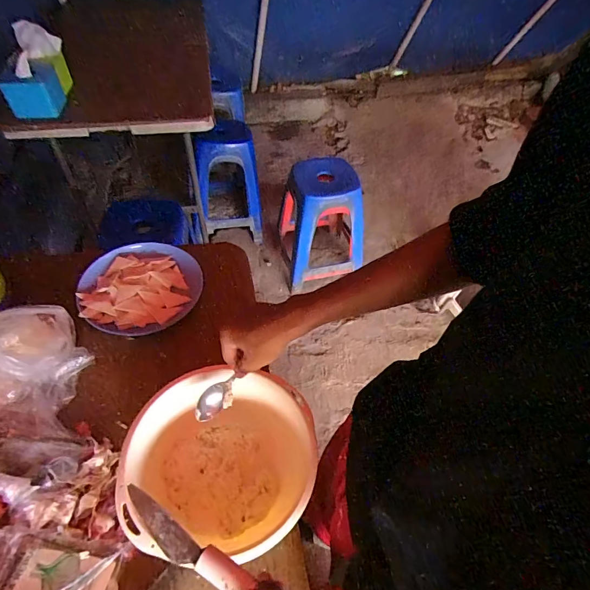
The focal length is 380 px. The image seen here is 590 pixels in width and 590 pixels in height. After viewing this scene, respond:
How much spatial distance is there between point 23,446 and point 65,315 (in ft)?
0.686

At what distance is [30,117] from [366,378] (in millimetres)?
1407

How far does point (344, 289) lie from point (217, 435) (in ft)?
1.083

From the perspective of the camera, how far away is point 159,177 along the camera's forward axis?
1.555 m

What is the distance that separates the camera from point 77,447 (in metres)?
0.535

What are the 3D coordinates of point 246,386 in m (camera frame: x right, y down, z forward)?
(-0.073, 0.140, 0.585)

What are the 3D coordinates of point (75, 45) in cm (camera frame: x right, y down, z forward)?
(-67.0, -76.1, 119.2)

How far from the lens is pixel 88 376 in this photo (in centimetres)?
64.1

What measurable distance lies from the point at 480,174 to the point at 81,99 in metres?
2.237

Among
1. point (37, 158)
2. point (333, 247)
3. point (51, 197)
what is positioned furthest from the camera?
point (333, 247)

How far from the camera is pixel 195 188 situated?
163.8cm

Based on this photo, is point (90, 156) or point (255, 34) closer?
point (90, 156)

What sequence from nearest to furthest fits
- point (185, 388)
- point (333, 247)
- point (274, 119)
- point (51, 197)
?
point (185, 388)
point (51, 197)
point (333, 247)
point (274, 119)

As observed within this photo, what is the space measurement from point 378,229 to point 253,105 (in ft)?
3.765

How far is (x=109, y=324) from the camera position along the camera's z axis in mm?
696

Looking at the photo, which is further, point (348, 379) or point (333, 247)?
point (333, 247)

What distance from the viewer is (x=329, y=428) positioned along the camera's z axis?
1.359 meters

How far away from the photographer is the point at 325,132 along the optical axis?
2.666 m

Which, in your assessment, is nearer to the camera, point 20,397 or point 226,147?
point 20,397

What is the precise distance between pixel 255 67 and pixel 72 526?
265.4cm

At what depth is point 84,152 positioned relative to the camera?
1398mm

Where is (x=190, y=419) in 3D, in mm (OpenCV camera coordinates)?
(-165, 196, 605)

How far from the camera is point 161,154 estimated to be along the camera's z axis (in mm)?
1469
